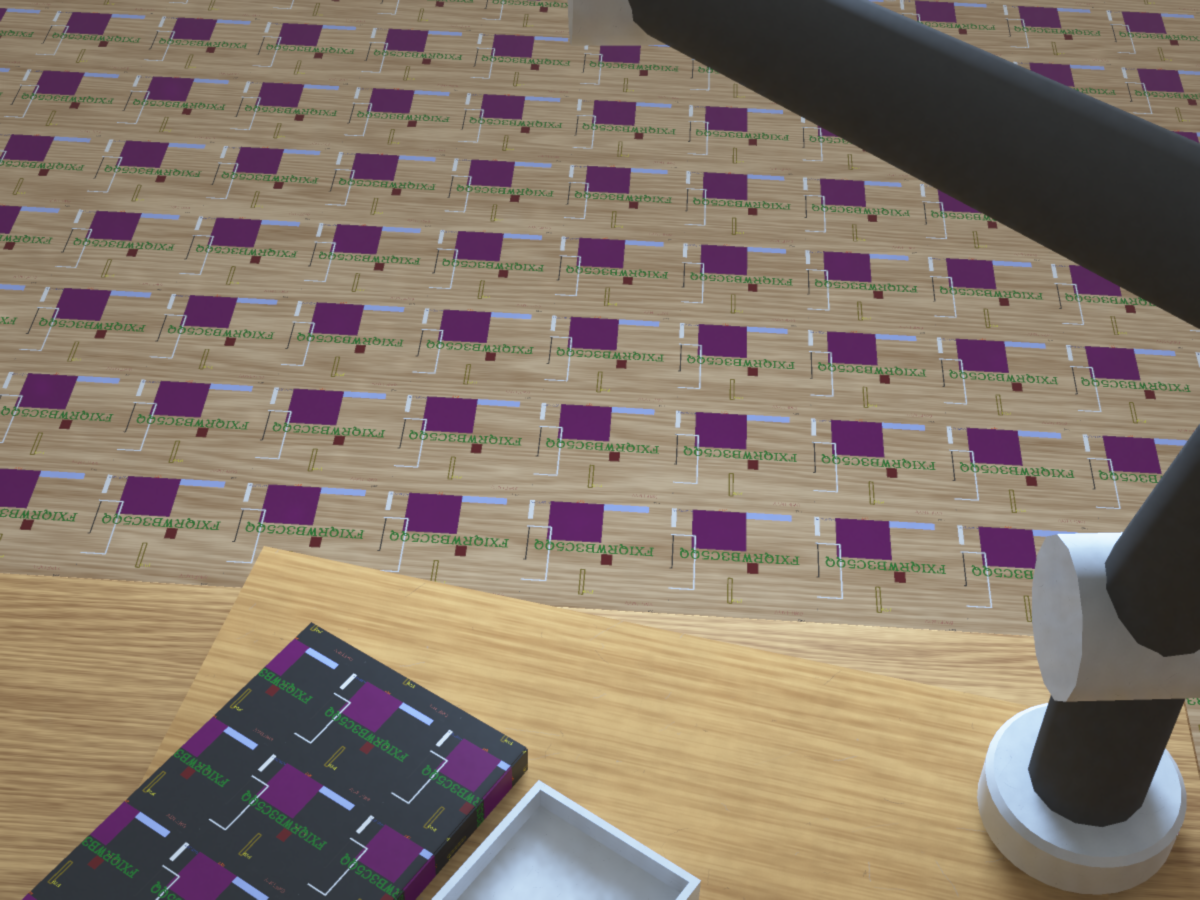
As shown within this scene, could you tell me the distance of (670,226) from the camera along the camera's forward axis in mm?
2842

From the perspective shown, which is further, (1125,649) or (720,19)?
(720,19)

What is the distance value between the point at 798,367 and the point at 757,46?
1706 mm

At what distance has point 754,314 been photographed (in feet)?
8.85

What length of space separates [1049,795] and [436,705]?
1.153 ft

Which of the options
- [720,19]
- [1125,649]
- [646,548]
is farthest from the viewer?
[646,548]

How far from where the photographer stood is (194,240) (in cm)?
278.9

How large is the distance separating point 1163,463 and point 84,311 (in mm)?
1550

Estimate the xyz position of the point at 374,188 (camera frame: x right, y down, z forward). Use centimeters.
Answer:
(-35.8, -41.5, 289.4)

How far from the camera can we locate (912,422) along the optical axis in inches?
100.00

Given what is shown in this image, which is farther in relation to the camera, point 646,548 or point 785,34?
point 646,548

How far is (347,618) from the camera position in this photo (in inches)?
44.87

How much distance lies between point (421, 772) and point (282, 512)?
139.6 centimetres

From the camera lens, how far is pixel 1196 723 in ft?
7.15

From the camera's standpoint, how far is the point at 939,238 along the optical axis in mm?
2837

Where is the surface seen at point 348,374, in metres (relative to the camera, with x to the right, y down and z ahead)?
(-0.356, -0.107, 2.582)

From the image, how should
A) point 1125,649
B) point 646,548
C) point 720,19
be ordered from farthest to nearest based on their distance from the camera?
1. point 646,548
2. point 720,19
3. point 1125,649

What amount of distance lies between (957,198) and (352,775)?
1.539 feet

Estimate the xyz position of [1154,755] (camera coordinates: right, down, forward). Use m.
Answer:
(0.294, 0.162, 0.965)

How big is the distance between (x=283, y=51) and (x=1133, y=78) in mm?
1479

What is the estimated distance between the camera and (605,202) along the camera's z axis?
2.88 metres

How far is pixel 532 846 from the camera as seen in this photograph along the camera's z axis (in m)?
1.02

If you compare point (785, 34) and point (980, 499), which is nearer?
point (785, 34)
